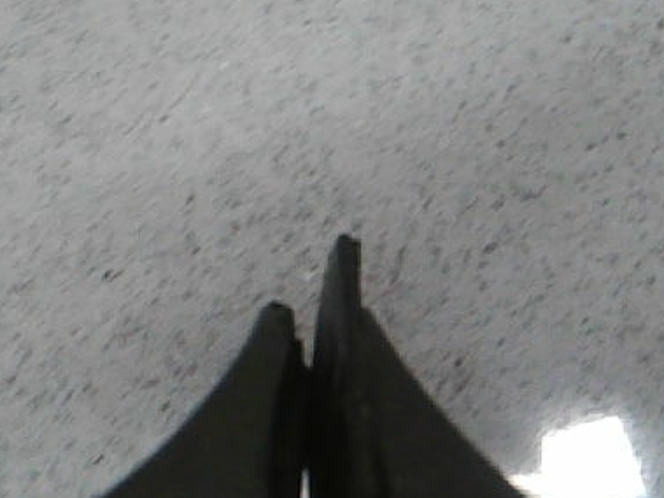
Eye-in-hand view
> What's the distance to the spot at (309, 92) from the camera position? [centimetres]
That's 31.5 centimetres.
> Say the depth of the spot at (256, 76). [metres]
About 0.317 metres from the camera.
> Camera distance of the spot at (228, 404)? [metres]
It's roughly 0.094 metres from the lens.
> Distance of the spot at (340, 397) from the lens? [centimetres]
Its depth is about 10.0 centimetres.
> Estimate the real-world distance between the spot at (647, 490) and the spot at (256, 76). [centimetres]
19.4 centimetres or so.
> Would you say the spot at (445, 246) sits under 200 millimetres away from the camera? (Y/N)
N.
